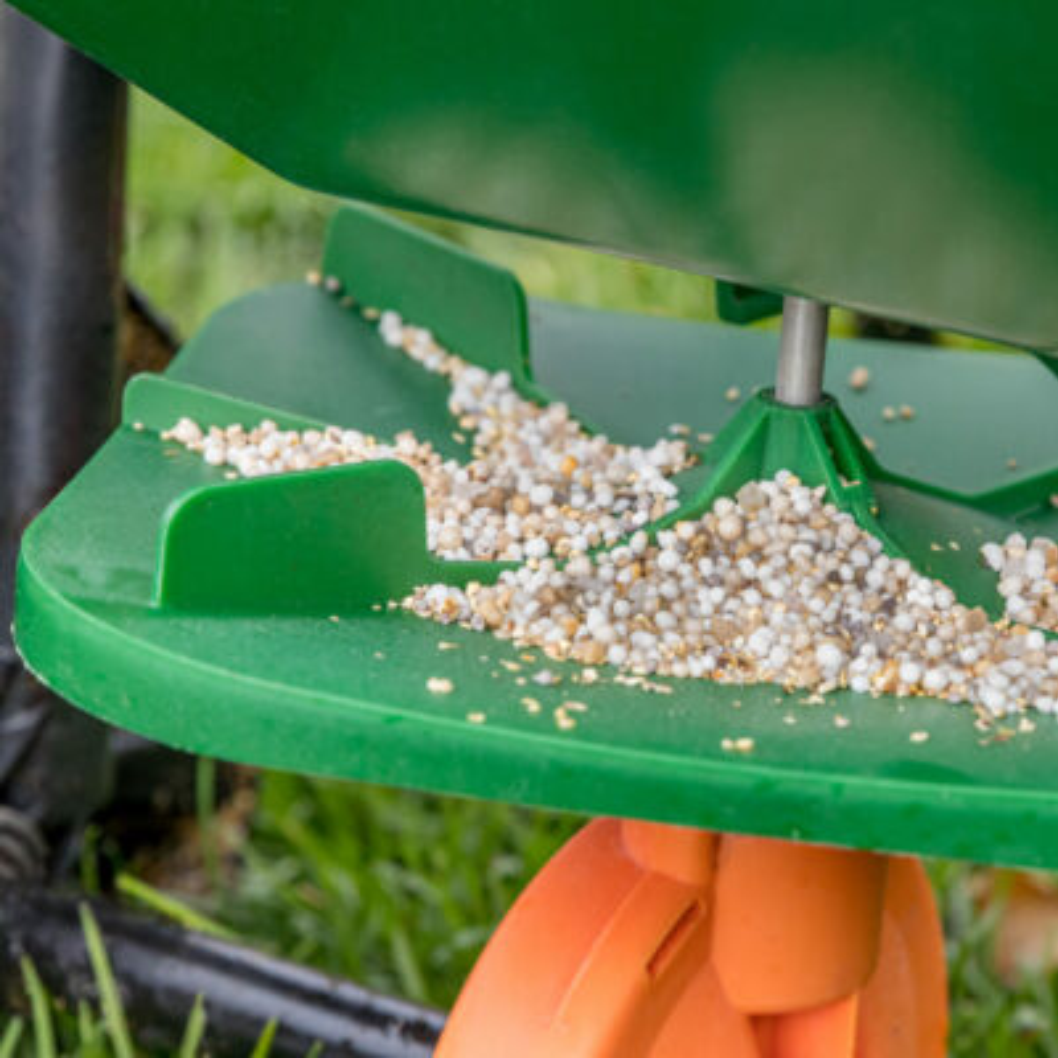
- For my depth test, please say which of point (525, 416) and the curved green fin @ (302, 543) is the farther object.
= point (525, 416)
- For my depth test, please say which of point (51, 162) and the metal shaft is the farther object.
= point (51, 162)
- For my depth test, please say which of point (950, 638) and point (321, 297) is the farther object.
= point (321, 297)
